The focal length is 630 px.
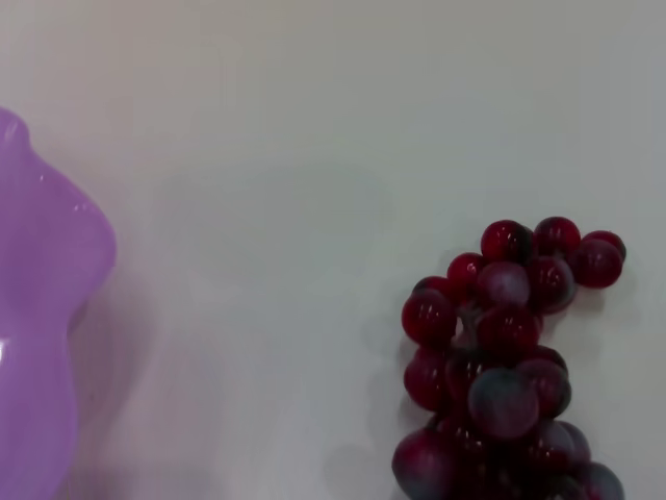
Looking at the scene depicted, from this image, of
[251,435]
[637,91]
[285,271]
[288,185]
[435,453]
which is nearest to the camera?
[435,453]

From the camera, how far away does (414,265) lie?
0.266 metres

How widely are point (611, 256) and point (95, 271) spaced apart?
182 mm

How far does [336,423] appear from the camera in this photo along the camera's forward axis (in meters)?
0.222

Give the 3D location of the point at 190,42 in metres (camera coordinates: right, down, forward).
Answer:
(-0.084, -0.118, 0.359)

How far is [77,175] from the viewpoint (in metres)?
0.290

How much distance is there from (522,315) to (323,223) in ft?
0.351

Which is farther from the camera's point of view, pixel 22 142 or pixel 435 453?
pixel 22 142

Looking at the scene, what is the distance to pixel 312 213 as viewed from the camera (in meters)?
0.282

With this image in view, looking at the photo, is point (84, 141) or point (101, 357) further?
point (84, 141)

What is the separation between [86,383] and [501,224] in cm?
16.4

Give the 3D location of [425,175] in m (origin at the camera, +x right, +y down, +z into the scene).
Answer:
(0.041, -0.036, 0.300)

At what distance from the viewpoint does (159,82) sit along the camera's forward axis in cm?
33.4

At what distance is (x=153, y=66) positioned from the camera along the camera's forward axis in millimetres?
344

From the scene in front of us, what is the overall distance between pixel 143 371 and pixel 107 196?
9.1cm

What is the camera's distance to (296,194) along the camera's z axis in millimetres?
288

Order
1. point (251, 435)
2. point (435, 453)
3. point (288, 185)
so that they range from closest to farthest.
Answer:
point (435, 453) → point (251, 435) → point (288, 185)

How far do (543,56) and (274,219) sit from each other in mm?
194

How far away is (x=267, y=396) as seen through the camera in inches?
8.93

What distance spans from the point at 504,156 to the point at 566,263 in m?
0.082

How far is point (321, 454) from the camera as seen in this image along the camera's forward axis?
215mm

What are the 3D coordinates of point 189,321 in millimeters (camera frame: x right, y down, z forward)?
(-58, 27, 245)

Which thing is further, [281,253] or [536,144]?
[536,144]
